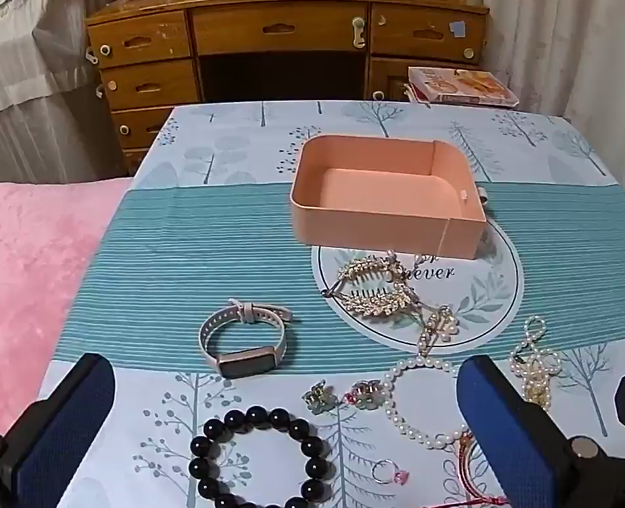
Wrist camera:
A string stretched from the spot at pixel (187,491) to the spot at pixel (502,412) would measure 22.9 centimeters.
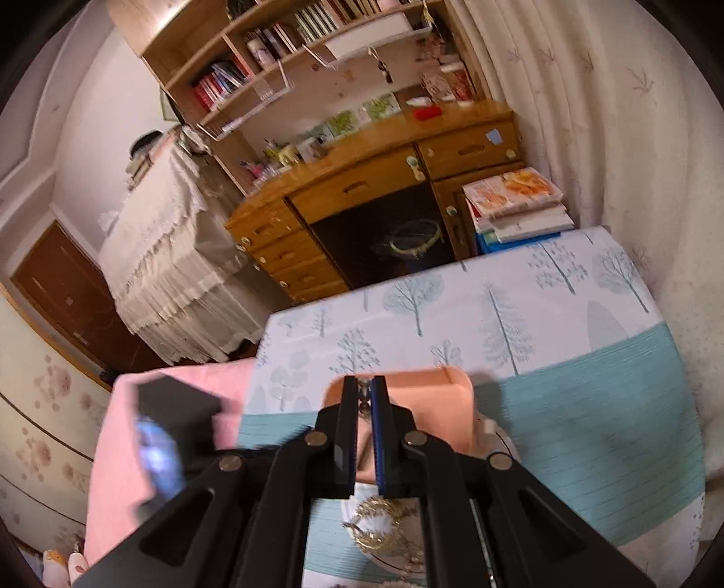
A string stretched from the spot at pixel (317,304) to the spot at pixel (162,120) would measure 122.9 centimeters.
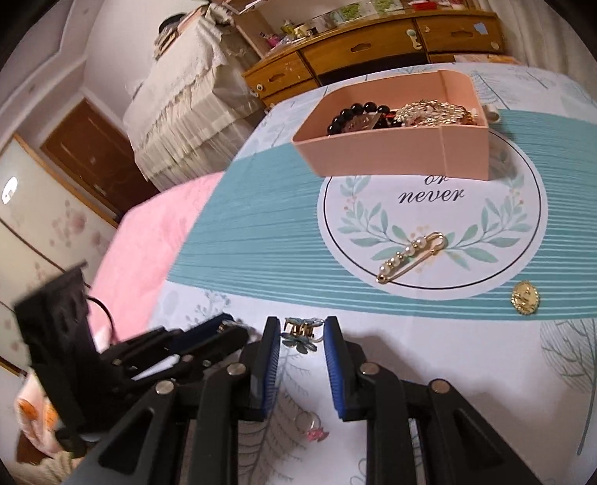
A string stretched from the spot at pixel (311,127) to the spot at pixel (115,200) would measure 329.5 centimeters.
